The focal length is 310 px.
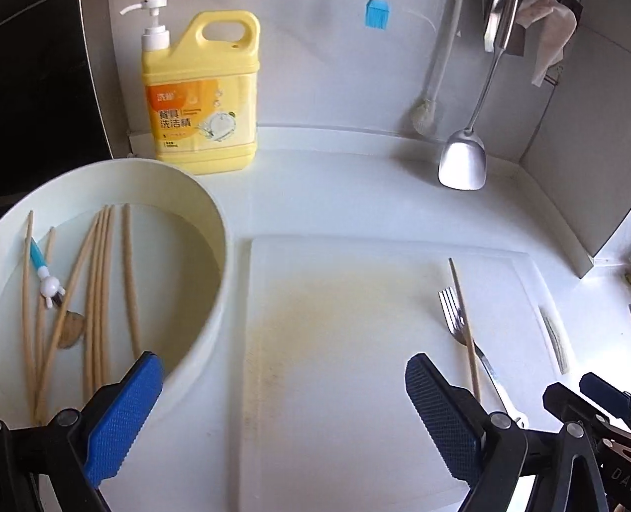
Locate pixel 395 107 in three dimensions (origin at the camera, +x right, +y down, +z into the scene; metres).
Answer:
(0.131, -0.235, 0.433)

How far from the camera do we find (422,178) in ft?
1.50

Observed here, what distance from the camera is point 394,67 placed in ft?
1.24

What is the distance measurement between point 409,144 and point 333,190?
0.18 m

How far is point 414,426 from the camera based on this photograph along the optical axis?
0.21 meters

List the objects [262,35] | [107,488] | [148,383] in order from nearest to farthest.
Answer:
[148,383]
[107,488]
[262,35]

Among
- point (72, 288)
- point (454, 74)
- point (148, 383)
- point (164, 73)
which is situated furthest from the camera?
point (454, 74)

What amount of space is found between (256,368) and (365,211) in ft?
0.78

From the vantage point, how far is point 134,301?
22.5 centimetres

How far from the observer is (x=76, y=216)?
0.908 feet

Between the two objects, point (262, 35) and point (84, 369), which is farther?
point (262, 35)

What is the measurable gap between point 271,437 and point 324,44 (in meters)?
0.45

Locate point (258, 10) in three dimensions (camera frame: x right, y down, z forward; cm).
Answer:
(-6.3, -31.8, 29.2)

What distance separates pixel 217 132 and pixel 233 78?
7.3cm

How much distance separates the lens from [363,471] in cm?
18.0

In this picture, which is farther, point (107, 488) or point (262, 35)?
point (262, 35)

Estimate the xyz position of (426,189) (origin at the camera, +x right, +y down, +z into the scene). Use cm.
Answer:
(17.1, -10.2, 43.8)

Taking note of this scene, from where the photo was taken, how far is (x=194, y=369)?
0.17m

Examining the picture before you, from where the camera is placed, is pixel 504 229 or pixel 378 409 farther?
pixel 504 229

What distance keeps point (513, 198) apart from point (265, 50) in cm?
49.4

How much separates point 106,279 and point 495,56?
1.803ft

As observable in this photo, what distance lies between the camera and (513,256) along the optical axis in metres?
0.36

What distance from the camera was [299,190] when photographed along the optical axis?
1.270 ft
